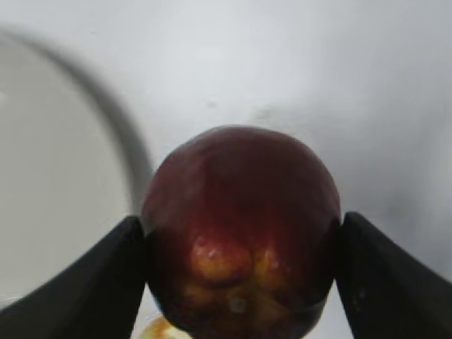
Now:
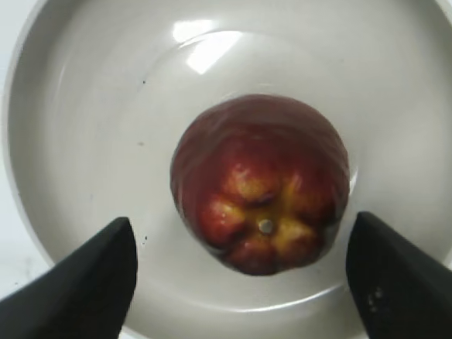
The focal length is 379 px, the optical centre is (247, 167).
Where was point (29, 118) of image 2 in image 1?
out of view
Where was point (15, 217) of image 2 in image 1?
out of view
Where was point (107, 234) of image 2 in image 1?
on the gripper
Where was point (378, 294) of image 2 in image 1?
on the gripper
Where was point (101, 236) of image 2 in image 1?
on the gripper
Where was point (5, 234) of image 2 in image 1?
out of view
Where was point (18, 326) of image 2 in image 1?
on the gripper
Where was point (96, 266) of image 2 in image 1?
on the gripper
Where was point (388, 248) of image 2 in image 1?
on the gripper
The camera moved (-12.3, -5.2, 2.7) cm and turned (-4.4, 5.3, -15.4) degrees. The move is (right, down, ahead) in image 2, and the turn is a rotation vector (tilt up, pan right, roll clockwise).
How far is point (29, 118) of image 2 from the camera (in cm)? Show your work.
Match in image 1: out of view, so can't triangulate
Depth ≈ 19.5 cm
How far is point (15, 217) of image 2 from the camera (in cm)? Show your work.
Match in image 1: out of view, so can't triangulate
Depth ≈ 22.0 cm
